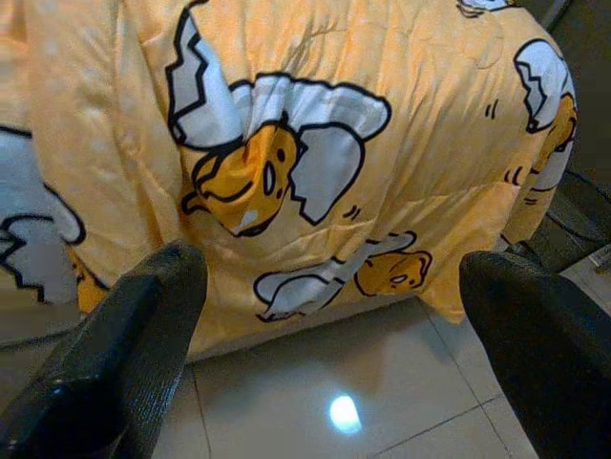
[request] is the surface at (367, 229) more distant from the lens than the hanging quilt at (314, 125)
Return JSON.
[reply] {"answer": true}
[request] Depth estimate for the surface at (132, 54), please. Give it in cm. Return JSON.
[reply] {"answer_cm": 27.6}
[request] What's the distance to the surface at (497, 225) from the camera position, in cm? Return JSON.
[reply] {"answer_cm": 54.5}
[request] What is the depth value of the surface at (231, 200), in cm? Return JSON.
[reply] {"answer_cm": 32.2}
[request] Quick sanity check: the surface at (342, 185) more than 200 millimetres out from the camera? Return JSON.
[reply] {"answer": true}
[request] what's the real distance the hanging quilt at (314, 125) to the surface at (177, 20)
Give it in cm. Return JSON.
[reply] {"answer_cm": 14.2}
